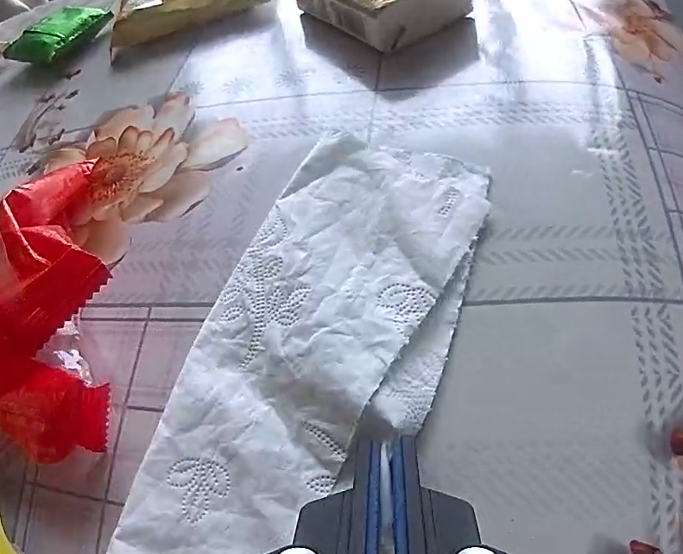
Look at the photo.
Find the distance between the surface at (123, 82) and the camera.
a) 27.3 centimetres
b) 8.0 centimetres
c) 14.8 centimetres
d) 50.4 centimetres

a

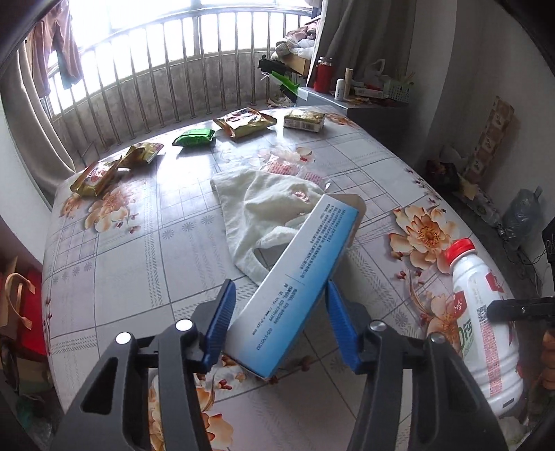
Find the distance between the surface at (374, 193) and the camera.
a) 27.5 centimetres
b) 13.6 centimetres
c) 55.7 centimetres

a

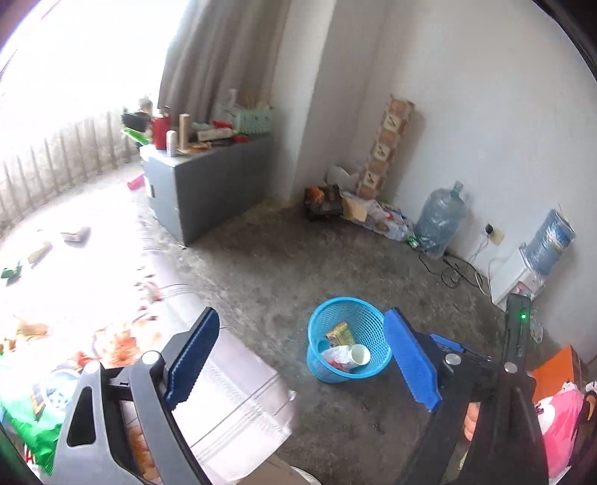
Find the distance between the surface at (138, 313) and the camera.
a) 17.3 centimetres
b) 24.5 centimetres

b

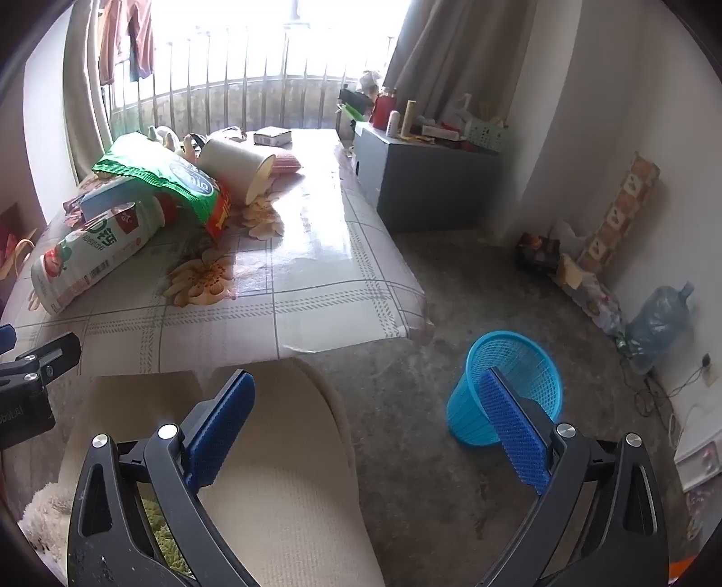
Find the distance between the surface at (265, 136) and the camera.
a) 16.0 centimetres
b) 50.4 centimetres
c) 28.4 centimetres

b

